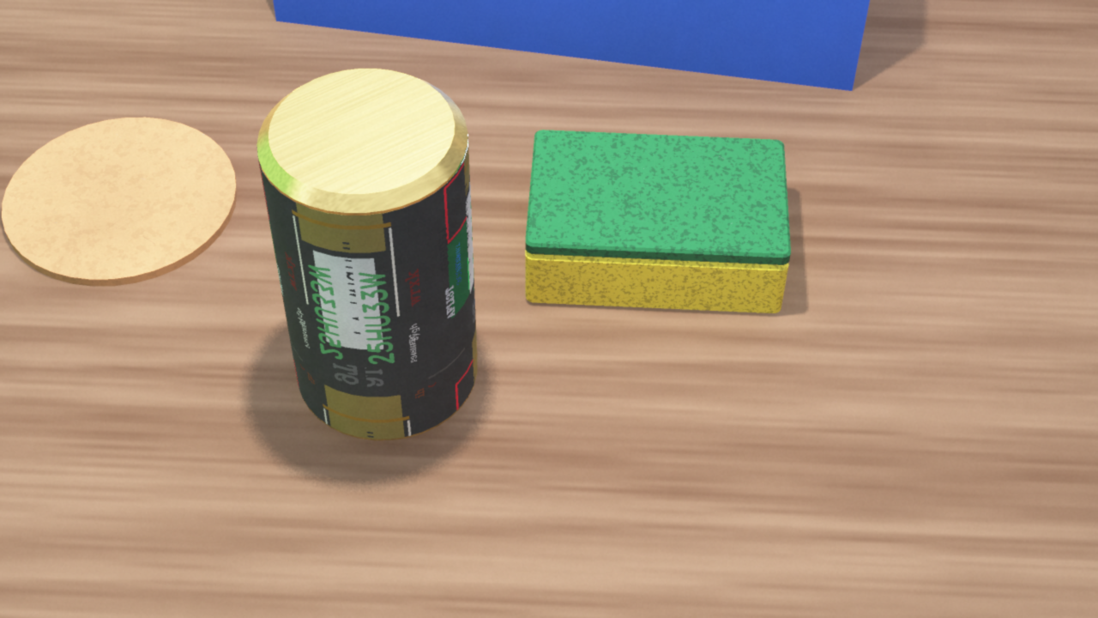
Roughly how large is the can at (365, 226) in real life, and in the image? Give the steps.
Real span ≈ 13.2 cm
Opposite edges: (359, 68), (375, 440)
Apparent span = √((375 − 359)² + (440 − 68)²) = 372 px
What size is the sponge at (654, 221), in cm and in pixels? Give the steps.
Real span ≈ 9.7 cm
Opposite edges: (528, 216), (788, 227)
Apparent span = √((788 − 528)² + (227 − 216)²) = 260 px
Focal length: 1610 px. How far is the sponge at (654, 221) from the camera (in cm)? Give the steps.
Distance from the camera = focal length × real span / apparent span = 1610 × 9.7 / 260 = 60.1 cm
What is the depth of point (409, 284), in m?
0.512
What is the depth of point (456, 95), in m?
0.697
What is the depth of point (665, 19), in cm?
68.9
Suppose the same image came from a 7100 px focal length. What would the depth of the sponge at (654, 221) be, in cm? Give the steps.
Distance from the camera = focal length × real span / apparent span = 7100 × 9.7 / 260 = 264.9 cm
